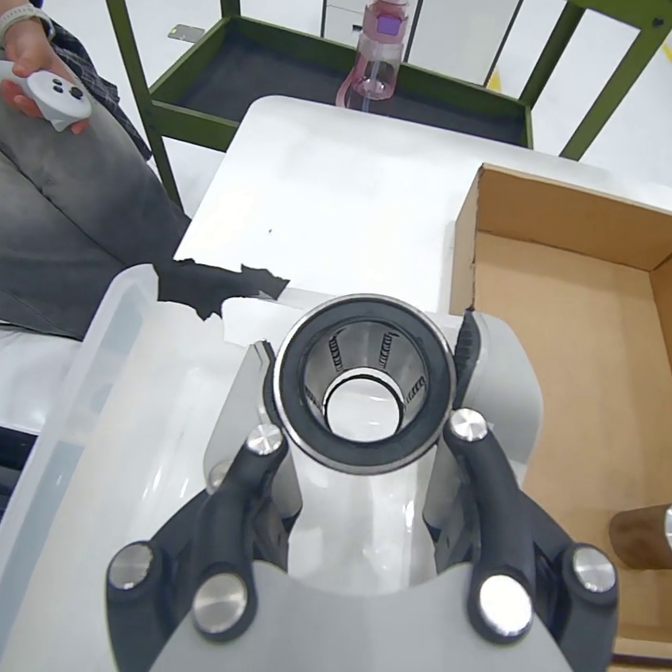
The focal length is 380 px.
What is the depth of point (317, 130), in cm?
41.6
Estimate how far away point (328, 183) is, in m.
0.38
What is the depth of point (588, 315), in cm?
34.2
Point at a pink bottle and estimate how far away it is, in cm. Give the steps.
Position in the image: (370, 82)
Endpoints: (358, 46), (401, 60)
Size in pixels = sqrt((401 - 358)**2 + (60 - 46)**2) = 45 px
True size ~ 7.4 cm
Distance = focal length * true size / size in pixels = 380 * 7.4 / 45 = 62.5 cm
